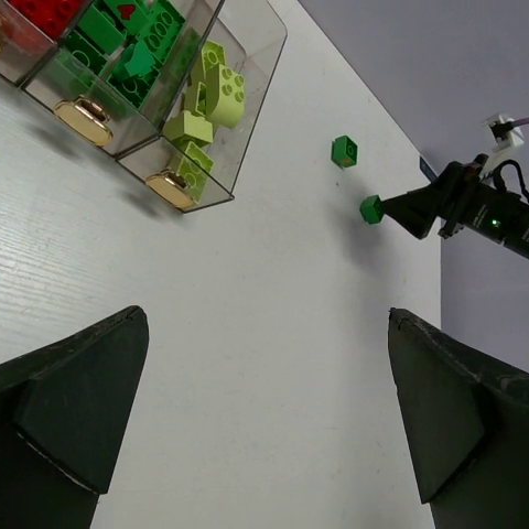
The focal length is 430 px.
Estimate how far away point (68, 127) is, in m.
0.324
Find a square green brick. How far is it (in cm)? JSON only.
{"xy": [345, 149], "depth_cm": 59.5}
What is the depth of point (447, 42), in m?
0.623
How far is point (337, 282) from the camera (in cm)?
58.3
